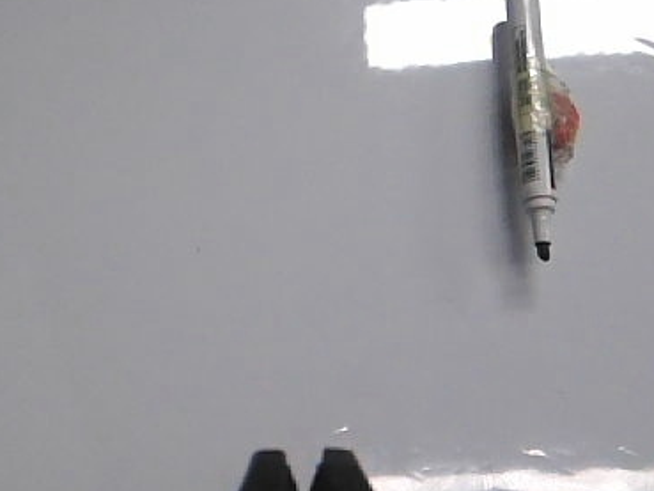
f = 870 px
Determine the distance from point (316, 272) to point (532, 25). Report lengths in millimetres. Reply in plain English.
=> Going straight from point (316, 272) to point (532, 25) covers 146 mm.
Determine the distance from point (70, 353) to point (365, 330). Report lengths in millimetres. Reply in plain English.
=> Going straight from point (70, 353) to point (365, 330) covers 124 mm.
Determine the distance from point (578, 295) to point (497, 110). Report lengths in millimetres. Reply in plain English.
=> Going straight from point (578, 295) to point (497, 110) covers 94 mm.
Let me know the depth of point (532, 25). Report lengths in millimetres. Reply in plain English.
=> Relative to the camera, point (532, 25) sits at a depth of 394 mm.
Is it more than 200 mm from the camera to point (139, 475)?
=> yes
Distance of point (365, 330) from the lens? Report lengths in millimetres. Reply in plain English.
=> The distance between the lens and point (365, 330) is 369 mm.
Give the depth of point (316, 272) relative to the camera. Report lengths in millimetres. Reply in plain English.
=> In this image, the depth of point (316, 272) is roughly 377 mm.
